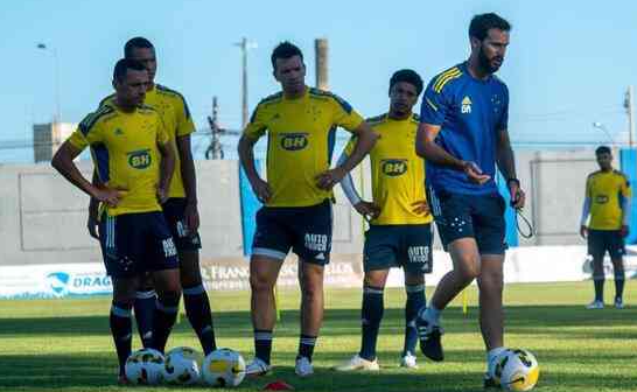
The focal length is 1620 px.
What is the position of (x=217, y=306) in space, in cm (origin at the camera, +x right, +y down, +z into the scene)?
(-185, 202, 2962)

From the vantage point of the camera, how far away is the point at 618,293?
2428 centimetres

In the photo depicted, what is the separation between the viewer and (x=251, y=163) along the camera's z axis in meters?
11.8

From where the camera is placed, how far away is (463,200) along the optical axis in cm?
1007

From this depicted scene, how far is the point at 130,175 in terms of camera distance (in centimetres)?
1078

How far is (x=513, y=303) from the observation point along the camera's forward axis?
27.3m

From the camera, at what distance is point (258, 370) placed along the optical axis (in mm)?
11190

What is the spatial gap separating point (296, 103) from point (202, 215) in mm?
41783

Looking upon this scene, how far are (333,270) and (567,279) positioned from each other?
289 inches

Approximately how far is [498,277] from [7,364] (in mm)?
4850

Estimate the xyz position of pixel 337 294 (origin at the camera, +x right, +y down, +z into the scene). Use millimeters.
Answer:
(414, 2121, 34768)

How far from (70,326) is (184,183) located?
34.0 ft

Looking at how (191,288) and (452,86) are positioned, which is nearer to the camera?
(452,86)

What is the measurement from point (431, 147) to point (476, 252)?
28.1 inches

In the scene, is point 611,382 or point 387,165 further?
point 387,165

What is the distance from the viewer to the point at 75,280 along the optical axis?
4135 cm

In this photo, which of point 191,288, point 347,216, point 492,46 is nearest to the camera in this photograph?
point 492,46

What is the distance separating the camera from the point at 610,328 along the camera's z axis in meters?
17.7

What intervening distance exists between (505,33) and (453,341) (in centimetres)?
615

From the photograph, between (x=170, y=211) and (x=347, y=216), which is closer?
(x=170, y=211)

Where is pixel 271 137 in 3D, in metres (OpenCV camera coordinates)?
(-0.34, -0.42, 11.46)

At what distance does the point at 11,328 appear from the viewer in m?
21.3

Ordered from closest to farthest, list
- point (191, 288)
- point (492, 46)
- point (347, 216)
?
point (492, 46) → point (191, 288) → point (347, 216)
